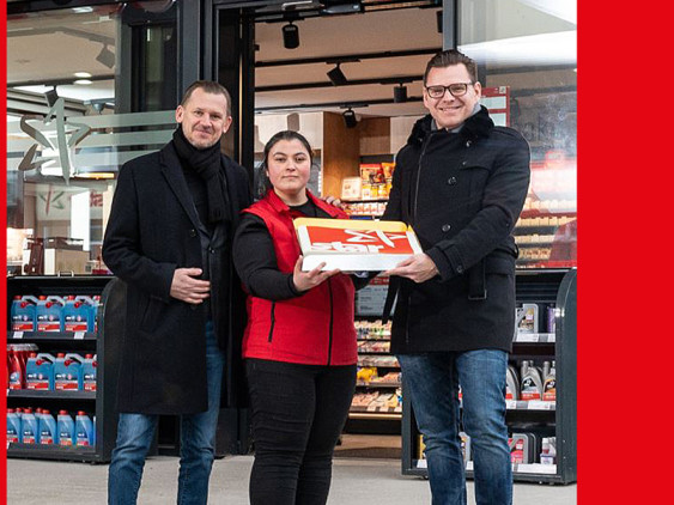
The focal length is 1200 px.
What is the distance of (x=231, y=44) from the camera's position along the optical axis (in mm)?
7068

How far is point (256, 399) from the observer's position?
3181 millimetres

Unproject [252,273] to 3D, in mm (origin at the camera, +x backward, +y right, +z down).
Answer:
(-3136, -222, 55)

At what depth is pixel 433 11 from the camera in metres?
8.64

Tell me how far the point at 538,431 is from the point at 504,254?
279cm

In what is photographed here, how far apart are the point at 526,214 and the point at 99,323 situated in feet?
7.73

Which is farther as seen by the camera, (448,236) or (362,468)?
(362,468)

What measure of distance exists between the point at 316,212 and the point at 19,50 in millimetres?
4727

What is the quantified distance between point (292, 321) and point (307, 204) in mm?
350

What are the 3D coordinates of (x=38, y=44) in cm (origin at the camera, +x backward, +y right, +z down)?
(-744, -186, -129)

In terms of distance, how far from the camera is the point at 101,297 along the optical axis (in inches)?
261

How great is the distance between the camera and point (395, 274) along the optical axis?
10.1 ft

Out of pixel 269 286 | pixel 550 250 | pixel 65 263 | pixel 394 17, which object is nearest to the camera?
pixel 269 286

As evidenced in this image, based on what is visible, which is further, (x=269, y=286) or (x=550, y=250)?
(x=550, y=250)

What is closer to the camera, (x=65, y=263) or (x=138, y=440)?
(x=138, y=440)

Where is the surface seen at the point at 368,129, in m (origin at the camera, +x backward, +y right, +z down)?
(-11.32, 0.29, -1.15)

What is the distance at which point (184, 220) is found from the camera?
134 inches

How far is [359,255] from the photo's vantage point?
2.93 m

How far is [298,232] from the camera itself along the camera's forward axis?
3.02m

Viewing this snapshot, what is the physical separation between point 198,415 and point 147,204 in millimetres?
636

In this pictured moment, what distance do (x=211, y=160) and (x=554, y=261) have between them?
2.83 metres

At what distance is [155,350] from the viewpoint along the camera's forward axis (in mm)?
3401

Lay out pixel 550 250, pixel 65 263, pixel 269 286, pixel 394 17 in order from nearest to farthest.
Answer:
1. pixel 269 286
2. pixel 550 250
3. pixel 65 263
4. pixel 394 17
